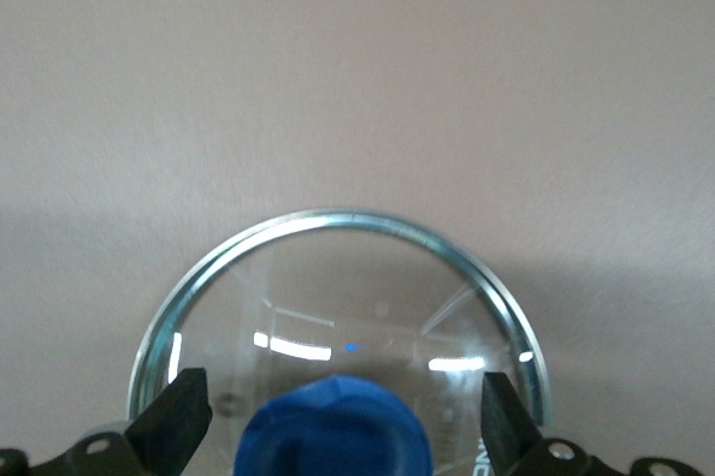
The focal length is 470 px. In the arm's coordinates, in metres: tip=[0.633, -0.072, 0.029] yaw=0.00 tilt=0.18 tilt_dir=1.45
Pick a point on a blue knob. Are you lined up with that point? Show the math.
Blue knob: pixel (334, 446)
Where the gripper would land: (345, 398)
Error right in the picture ≈ -0.003 m
Error up in the picture ≈ -0.011 m
Picture right, in the arm's axes = (cos(yaw), sin(yaw)) = (cos(0.00), sin(0.00)) = (1.000, 0.000)
Picture up, in the arm's axes = (-sin(yaw), cos(yaw)) = (0.000, 1.000)
Move = error right × picture right + error up × picture up = -0.003 × (1.000, 0.000) + (-0.011) × (0.000, 1.000) = (-0.003, -0.011) m
Goal = tip + move = (0.633, -0.072) + (-0.003, -0.011) = (0.630, -0.083) m
Length of the move = √((-0.003)² + (-0.011)²) = 0.011 m
Lined up (within 0.02 m)? 0.011 < 0.02, so yes
